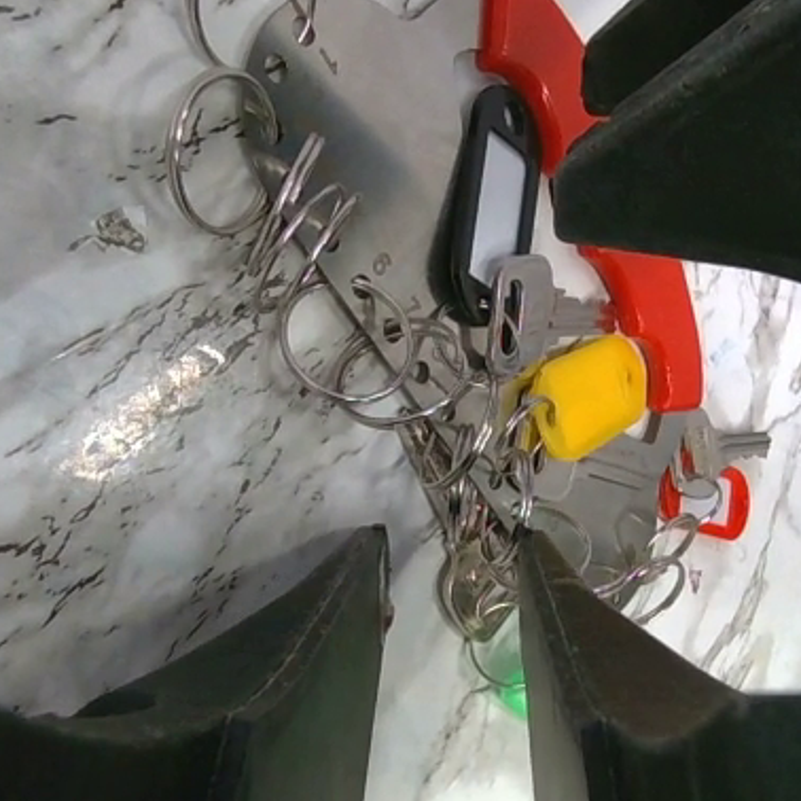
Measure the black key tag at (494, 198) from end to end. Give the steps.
True size ≈ 4.8 cm
Edge pixels: (479, 324), (508, 88)
Size in the image = √((508 − 479)² + (324 − 88)²) = 238 px
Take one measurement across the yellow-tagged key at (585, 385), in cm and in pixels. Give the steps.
True size ≈ 2.3 cm
Edge pixels: (570, 352), (611, 439)
Size in the image = √((611 − 570)² + (439 − 352)²) = 96 px
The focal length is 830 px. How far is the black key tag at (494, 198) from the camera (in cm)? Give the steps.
Distance from the camera = focal length × true size / size in the image = 830 × 4.8 / 238 = 16.7 cm
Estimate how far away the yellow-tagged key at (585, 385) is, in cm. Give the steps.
Distance from the camera = focal length × true size / size in the image = 830 × 2.3 / 96 = 19.9 cm
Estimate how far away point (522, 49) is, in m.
0.162
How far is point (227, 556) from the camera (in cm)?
13.3
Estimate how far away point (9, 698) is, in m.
0.111
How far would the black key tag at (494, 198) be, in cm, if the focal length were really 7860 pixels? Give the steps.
Distance from the camera = focal length × true size / size in the image = 7860 × 4.8 / 238 = 158.5 cm
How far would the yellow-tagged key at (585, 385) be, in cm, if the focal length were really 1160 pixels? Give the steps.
Distance from the camera = focal length × true size / size in the image = 1160 × 2.3 / 96 = 27.8 cm
